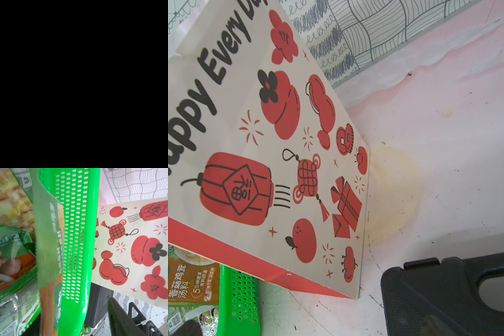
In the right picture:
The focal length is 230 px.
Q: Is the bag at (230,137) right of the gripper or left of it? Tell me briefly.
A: The bag at (230,137) is positioned to the gripper's left.
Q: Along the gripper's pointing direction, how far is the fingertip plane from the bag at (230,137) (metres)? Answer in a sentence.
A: Looking down the gripper's axis, the fingertips are behind the bag at (230,137) by 0.09 meters.
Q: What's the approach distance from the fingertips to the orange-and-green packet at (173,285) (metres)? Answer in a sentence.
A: The fingertips would draw even with the orange-and-green packet at (173,285) after a forward move of 0.17 meters.
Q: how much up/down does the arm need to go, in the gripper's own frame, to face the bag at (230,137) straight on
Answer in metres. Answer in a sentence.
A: For the arm to point straight at the bag at (230,137), its up/down shift in the gripper's own frame is 0.05 meters up.
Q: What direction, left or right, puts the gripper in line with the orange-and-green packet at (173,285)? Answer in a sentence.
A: To grasp the orange-and-green packet at (173,285), the jaws have to slide left.
